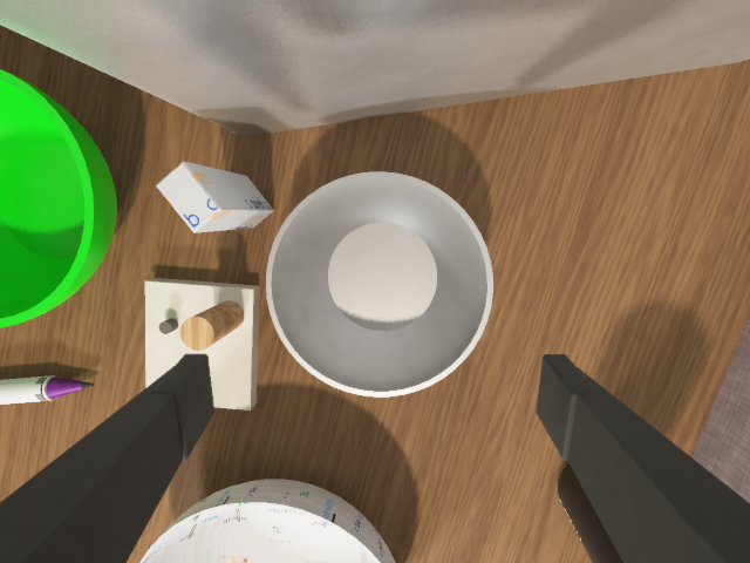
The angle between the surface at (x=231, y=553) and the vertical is 89 deg.
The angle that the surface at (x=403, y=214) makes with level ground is 49 deg.
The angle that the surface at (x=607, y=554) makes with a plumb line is 0 deg.
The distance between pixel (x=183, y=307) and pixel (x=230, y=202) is 9.9 cm.
